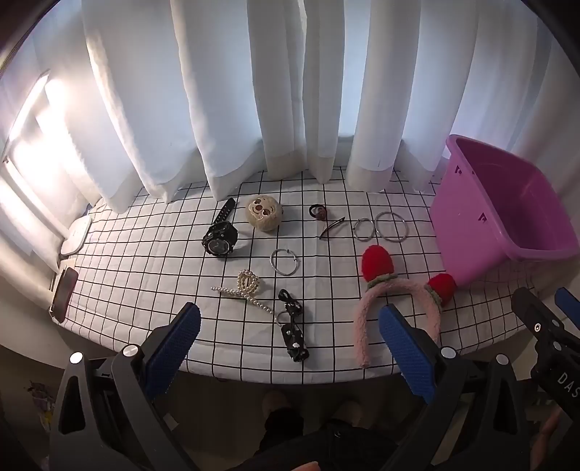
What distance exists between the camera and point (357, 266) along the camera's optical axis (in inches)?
14.86

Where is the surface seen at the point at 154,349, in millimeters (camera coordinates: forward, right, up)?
(68, -54, -42)

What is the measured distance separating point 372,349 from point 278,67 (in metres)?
0.475

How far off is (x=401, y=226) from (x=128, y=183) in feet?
2.292

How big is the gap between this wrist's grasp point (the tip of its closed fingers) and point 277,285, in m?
0.244

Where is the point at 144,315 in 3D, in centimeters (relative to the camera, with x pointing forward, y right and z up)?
(34.8, -28.3, -14.2)

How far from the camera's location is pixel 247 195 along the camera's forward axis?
484 mm

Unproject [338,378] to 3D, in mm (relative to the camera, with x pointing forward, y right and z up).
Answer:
(285, 72, -204)

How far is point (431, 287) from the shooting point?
1.017 feet

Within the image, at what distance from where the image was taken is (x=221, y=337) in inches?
12.87

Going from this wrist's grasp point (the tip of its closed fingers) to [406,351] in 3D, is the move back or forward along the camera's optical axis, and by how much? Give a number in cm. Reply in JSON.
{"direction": "back", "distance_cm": 5.3}

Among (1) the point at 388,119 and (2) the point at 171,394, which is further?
(2) the point at 171,394

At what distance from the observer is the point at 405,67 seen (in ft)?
0.747

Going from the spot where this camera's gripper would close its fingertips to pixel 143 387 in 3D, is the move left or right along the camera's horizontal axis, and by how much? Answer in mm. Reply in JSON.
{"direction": "left", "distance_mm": 50}

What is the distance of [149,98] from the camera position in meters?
0.292

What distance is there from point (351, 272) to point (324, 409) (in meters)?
0.865

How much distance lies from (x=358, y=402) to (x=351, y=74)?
120.7 cm

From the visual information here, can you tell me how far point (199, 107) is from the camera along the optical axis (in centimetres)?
29.6

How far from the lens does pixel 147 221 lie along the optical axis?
472mm

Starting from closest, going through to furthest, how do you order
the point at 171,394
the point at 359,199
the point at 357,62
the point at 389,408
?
the point at 357,62 < the point at 359,199 < the point at 389,408 < the point at 171,394

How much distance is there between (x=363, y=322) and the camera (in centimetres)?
30.4

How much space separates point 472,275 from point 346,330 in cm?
22.9

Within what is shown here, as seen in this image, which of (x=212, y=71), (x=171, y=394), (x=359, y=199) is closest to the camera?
(x=212, y=71)

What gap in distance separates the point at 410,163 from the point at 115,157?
28.94 inches

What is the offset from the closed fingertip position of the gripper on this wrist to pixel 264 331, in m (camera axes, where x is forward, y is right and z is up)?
(0.200, -0.041, -0.106)

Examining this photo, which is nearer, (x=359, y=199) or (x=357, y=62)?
(x=357, y=62)

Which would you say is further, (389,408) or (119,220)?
(389,408)
